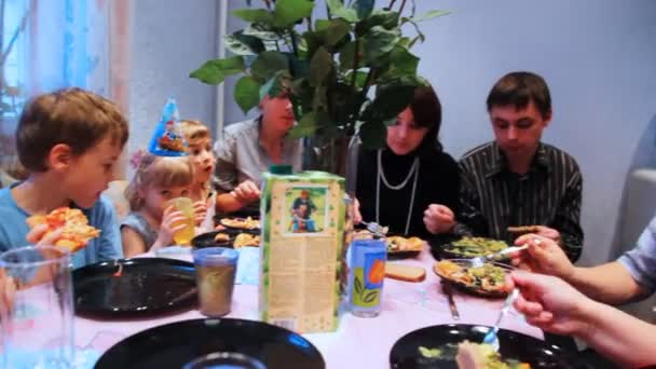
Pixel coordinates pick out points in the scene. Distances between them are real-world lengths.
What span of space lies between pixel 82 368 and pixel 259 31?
0.65 metres

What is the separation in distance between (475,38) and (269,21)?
1881 millimetres

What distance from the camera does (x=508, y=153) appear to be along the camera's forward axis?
208 centimetres

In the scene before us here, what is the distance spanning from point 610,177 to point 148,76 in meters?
2.42

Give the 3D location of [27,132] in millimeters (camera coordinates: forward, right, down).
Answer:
(1271, -770, -134)

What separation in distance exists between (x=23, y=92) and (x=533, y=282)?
1866 millimetres

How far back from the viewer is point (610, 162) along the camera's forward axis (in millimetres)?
2447

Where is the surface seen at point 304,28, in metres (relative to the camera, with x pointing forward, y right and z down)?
(1.00, -0.05, -0.31)

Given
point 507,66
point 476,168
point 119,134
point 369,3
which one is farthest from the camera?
point 507,66

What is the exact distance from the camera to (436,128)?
2.09 meters

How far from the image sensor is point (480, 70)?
2.56 meters

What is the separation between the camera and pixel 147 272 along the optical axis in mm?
1106

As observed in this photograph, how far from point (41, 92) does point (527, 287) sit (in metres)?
1.85

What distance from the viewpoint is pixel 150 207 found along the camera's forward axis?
5.56 ft

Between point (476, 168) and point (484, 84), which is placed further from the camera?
point (484, 84)

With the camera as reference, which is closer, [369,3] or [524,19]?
[369,3]

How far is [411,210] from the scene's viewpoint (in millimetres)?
2066

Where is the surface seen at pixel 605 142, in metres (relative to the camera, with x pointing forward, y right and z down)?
(2.44, 1.37, -0.20)

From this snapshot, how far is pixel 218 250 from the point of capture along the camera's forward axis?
0.95m

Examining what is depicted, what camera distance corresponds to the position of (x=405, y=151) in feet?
6.91

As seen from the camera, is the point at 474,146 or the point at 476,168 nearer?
the point at 476,168

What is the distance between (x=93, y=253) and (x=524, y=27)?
220 centimetres

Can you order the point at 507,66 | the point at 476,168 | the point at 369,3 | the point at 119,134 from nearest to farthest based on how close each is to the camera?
the point at 369,3 → the point at 119,134 → the point at 476,168 → the point at 507,66
